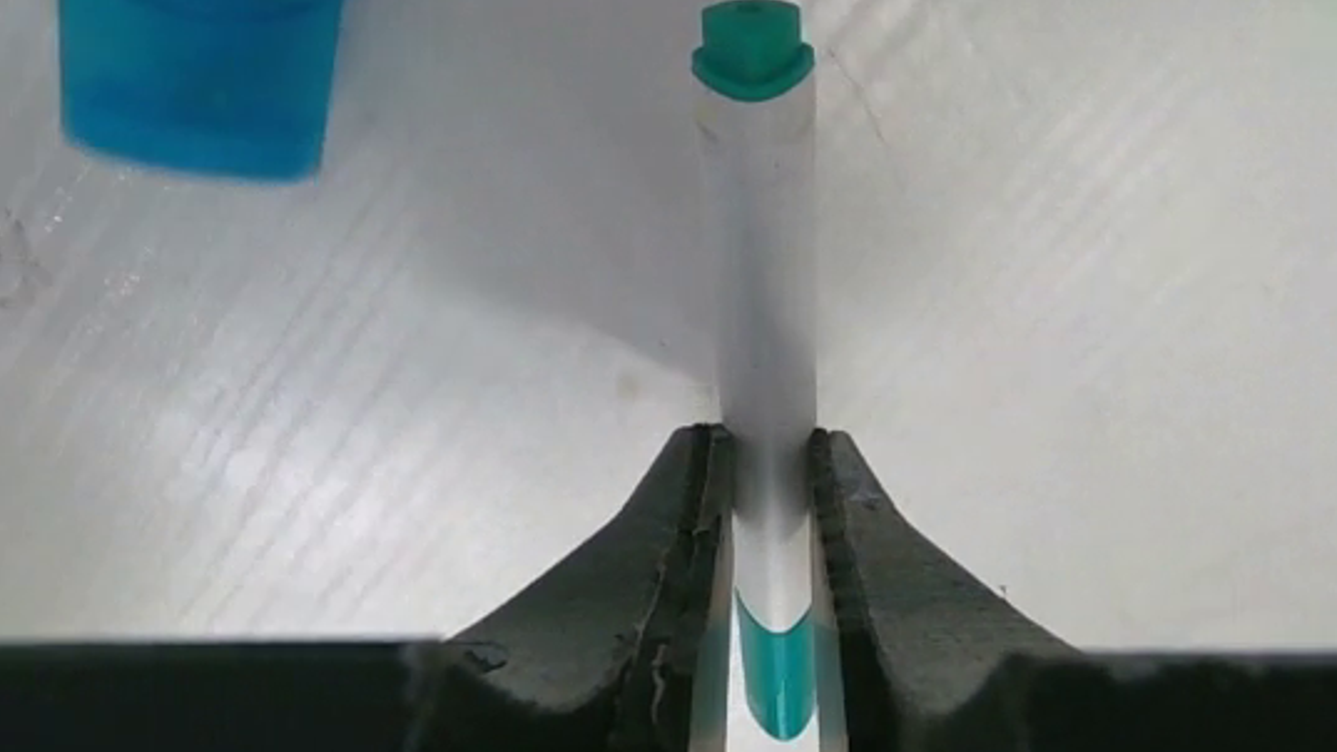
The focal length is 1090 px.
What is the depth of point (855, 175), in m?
0.147
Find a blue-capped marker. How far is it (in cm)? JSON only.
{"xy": [753, 63], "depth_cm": 10.9}
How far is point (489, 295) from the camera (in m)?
0.144
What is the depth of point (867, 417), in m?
0.173
